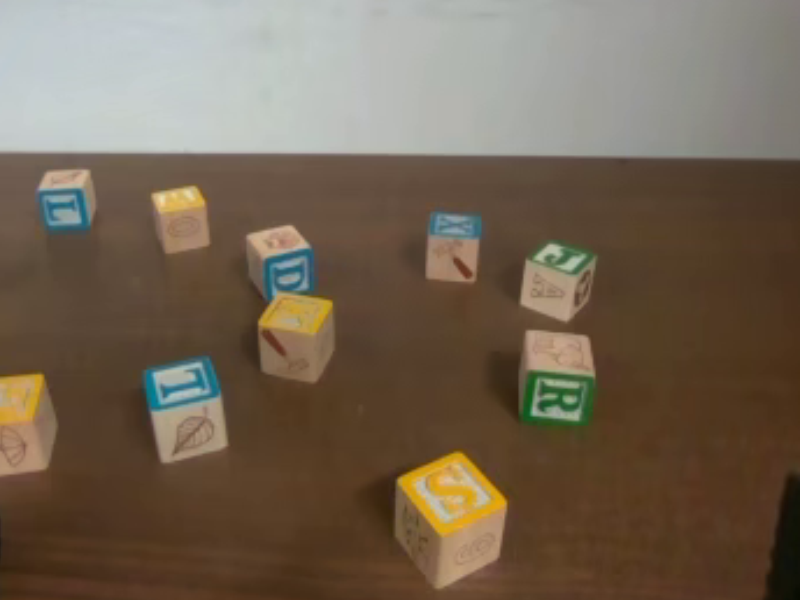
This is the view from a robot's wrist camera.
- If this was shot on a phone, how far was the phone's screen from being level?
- 56 degrees
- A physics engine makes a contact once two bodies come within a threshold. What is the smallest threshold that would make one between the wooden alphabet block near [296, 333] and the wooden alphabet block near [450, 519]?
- 3.9in
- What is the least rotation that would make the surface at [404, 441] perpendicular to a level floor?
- 90 degrees
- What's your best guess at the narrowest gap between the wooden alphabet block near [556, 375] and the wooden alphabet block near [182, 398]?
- 5.2in
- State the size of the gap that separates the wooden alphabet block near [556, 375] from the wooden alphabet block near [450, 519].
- 2.7in
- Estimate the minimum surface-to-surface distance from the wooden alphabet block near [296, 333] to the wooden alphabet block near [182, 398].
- 1.5in
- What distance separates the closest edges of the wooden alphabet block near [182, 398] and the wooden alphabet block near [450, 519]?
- 3.5in
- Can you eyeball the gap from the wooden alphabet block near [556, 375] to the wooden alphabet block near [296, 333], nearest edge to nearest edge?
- 3.6in
